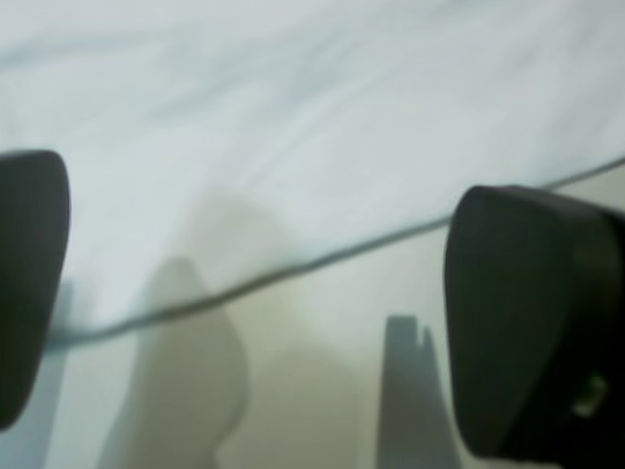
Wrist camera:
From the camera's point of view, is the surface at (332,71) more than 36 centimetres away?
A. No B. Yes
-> A. No
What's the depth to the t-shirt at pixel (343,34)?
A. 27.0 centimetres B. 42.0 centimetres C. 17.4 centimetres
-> C. 17.4 centimetres
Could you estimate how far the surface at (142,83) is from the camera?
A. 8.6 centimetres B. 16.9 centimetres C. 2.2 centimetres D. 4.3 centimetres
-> B. 16.9 centimetres
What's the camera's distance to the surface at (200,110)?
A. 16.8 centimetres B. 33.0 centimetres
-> A. 16.8 centimetres
